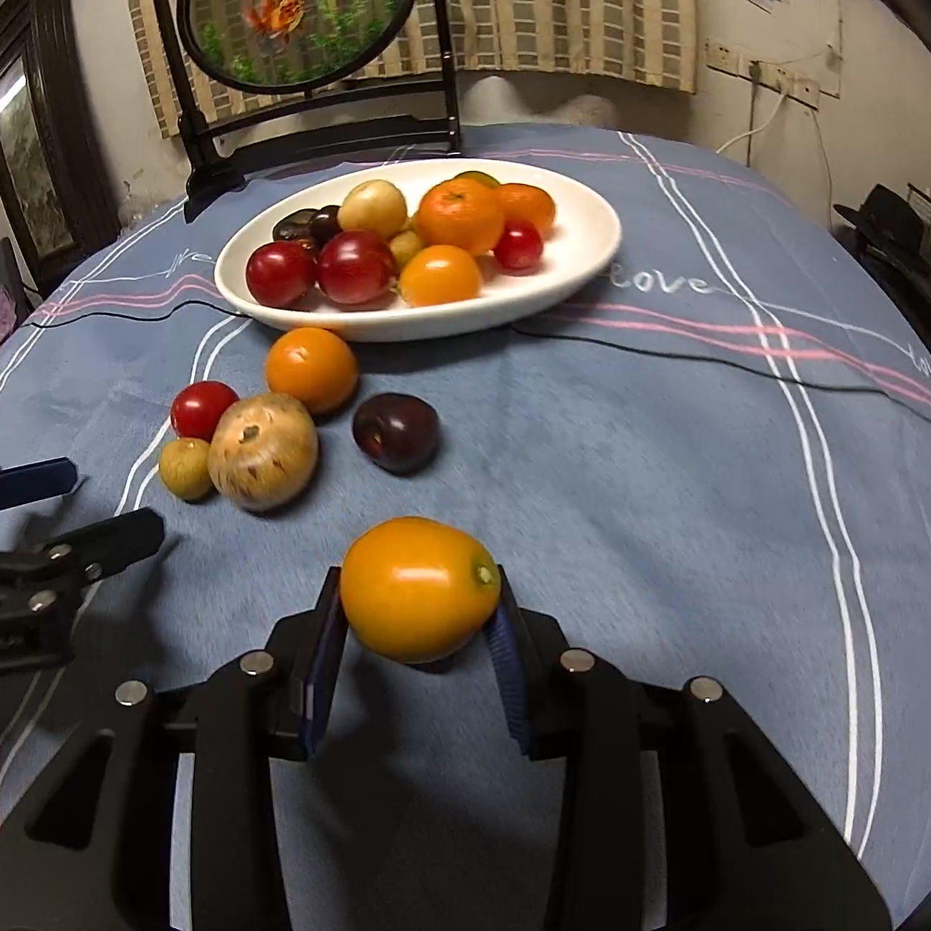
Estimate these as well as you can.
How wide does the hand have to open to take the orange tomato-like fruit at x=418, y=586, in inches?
1.4
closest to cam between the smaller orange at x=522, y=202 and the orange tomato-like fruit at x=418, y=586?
orange tomato-like fruit
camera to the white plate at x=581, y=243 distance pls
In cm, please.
23.1
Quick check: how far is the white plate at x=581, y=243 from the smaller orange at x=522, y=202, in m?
0.045
